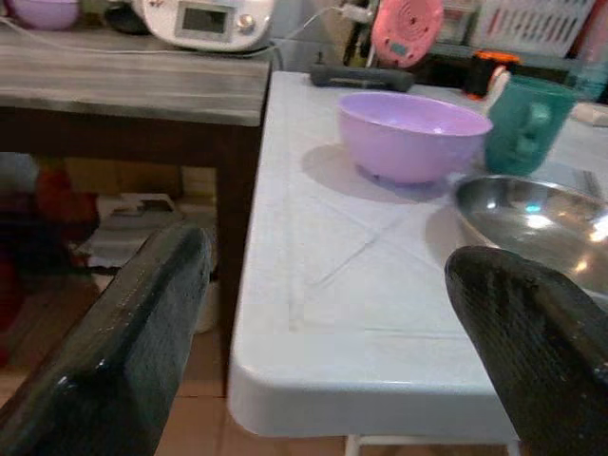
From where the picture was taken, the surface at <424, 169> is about 32.6 centimeters away.
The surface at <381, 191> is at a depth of 35.2 centimeters.
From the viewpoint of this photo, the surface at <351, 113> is 33.0 centimeters away.
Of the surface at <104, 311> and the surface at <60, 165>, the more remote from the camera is the surface at <60, 165>.
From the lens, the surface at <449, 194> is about 35.7 centimeters away.
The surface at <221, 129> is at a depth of 52.4 centimeters.
